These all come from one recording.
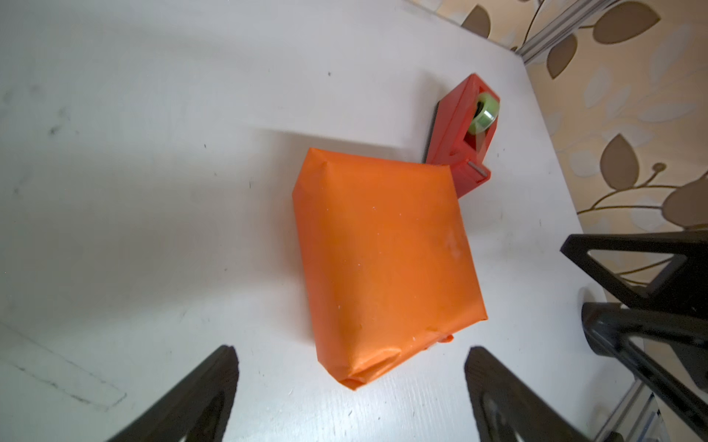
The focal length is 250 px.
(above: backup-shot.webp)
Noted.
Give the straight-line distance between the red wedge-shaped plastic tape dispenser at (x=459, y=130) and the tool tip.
30 cm
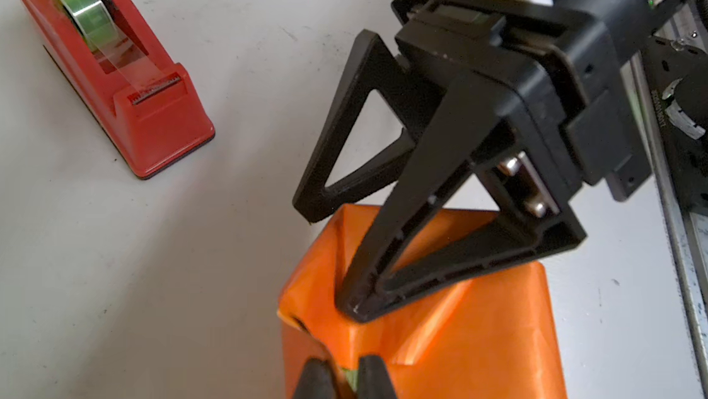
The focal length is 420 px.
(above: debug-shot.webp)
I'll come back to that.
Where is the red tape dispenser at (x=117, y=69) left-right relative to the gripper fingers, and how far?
left by 14 cm
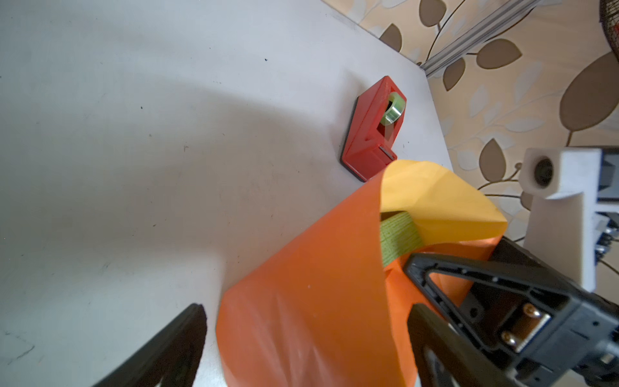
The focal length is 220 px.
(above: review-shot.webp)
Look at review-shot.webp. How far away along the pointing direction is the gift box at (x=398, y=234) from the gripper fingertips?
6 cm
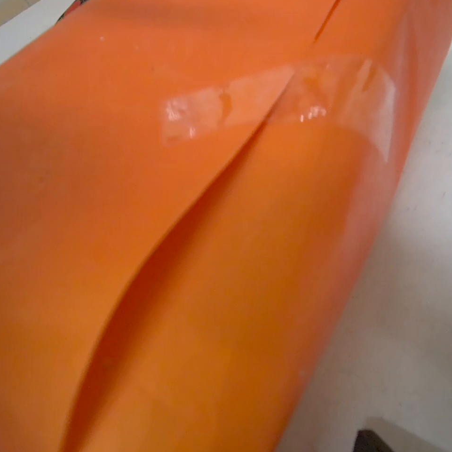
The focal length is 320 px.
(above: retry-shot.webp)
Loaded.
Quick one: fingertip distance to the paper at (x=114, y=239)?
7 cm
